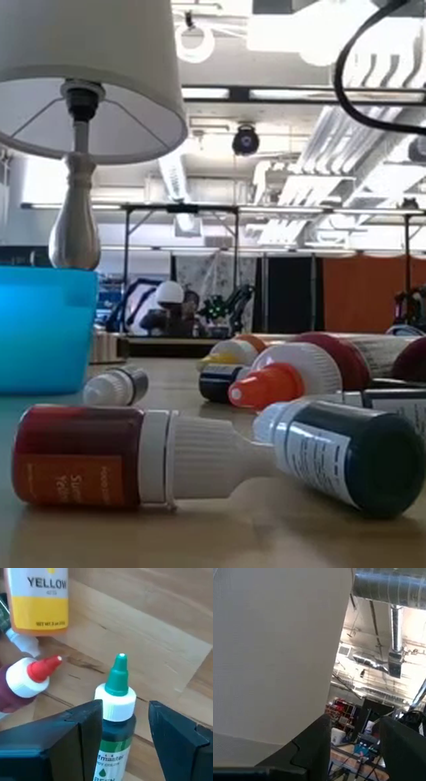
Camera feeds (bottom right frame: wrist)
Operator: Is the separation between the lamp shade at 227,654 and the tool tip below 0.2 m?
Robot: Yes.
